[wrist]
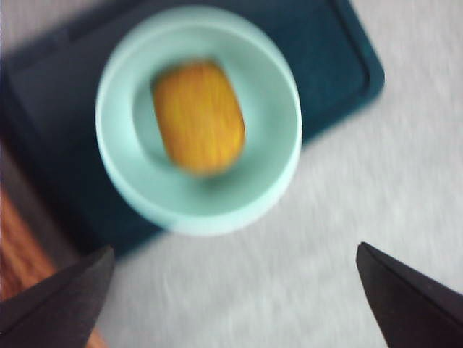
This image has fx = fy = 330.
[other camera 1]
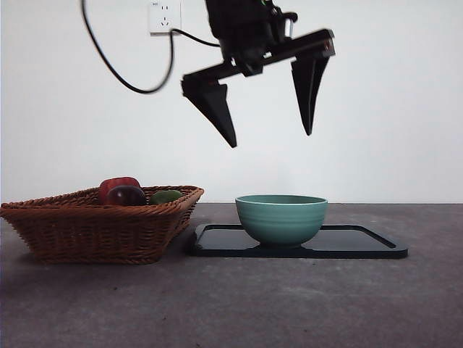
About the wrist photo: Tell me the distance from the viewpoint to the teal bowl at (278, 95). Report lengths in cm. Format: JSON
{"value_cm": 21.7}
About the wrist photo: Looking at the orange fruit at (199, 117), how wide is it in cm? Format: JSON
{"value_cm": 5.5}
